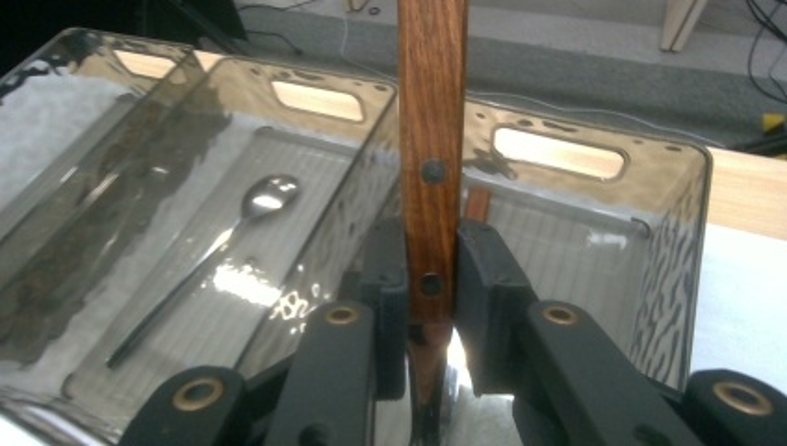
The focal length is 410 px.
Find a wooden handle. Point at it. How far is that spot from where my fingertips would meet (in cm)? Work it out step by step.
Where the fingertips would meet: at (424, 246), depth ≈ 11.2 cm
Wooden handle: at (433, 19), depth ≈ 7.6 cm
Ahead = object depth - fingertip depth = 7.6 - 11.2 = -3.6 cm
Right of the fingertips ≈ -0.1 cm
Down from the fingertips ≈ -4.5 cm
Straight-line distance = √(ahead² + right² + down²) = √((-3.6)² + (-0.1)² + (-4.5)²) = 5.8 cm
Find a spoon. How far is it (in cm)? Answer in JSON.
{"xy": [271, 192], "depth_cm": 33.1}
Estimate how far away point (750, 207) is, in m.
0.29
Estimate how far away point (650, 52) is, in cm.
139.0
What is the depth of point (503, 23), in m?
1.56
